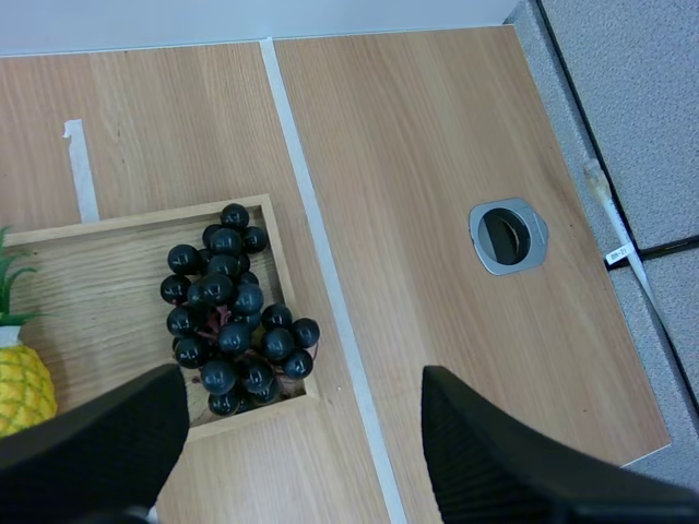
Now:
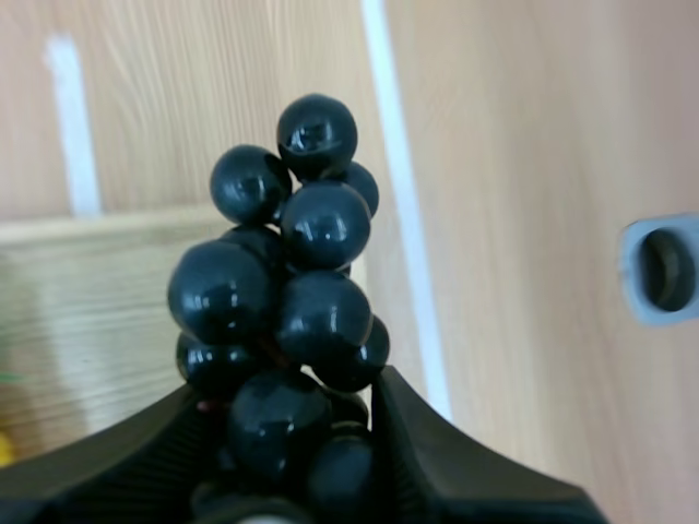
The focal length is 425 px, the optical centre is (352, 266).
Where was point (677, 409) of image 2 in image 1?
[528, 333]
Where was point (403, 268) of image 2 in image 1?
[312, 246]
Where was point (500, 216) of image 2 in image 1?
[378, 208]
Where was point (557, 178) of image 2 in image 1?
[416, 180]
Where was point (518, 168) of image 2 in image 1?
[387, 176]
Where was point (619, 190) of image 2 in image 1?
[462, 185]
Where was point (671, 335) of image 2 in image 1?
[515, 281]
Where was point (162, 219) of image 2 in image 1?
[143, 220]
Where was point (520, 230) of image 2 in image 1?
[393, 216]
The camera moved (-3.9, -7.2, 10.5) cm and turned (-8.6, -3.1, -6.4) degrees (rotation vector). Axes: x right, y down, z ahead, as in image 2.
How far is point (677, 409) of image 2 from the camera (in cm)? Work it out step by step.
Match in image 1: (528, 333)
Lens distortion: small
Without the rotation = (528, 333) rotated by (8.6, 3.1, 6.4) degrees = (547, 290)
Parallax in x = 547 − 677 = -130 px
Pixels from centre = 547 − 352 = 195 px
Depth = (focal length × move right − pixels from centre × move ahead) ÷ parallax = (425 × (-3.9) − 195 × 10.5) ÷ (-130) = (-1657.5 − 2047.5) ÷ (-130) = -3705 ÷ (-130) = 28.5 cm
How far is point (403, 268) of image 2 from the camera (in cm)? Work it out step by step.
Match in image 1: (312, 246)
Lens distortion: small
Without the rotation = (312, 246) rotated by (8.6, 3.1, 6.4) degrees = (341, 178)
Parallax in y = 178 − 268 = -90 px
Pixels from centre = 178 − 266 = -88 px
Depth = (focal length × move down − pixels from centre × move ahead) ÷ parallax = (425 × (-7.2) − (-88) × 10.5) ÷ (-90) = (-3060 − (-924)) ÷ (-90) = -2136 ÷ (-90) = 23.7 cm
